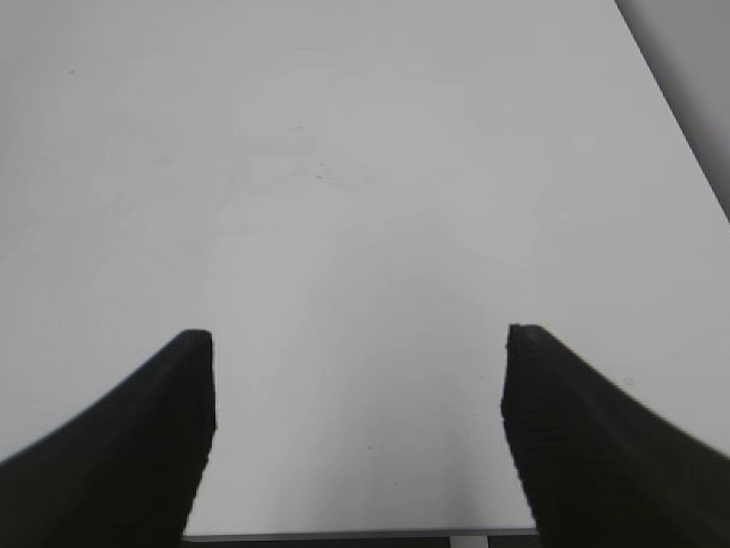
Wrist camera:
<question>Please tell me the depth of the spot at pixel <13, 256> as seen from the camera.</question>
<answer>43 centimetres</answer>
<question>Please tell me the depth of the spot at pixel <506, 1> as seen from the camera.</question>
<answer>62 centimetres</answer>
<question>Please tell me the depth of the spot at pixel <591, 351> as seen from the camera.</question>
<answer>39 centimetres</answer>
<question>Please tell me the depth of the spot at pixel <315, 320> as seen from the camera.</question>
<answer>40 centimetres</answer>
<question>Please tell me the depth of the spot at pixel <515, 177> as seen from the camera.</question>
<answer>47 centimetres</answer>
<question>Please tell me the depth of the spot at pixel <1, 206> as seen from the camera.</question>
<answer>45 centimetres</answer>
